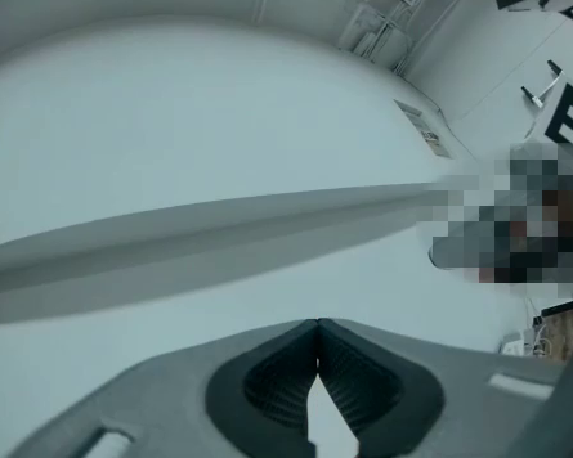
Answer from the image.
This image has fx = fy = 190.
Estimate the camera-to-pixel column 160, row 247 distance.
18.6 inches.

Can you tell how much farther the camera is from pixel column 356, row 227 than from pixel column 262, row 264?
5.9 inches.

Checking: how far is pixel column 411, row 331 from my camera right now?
22.7 inches.

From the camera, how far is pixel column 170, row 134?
18.6 inches.

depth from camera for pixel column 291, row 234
23.4 inches.

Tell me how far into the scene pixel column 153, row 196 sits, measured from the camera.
15.7 inches.

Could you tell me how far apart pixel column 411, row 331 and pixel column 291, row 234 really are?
22.5 inches.

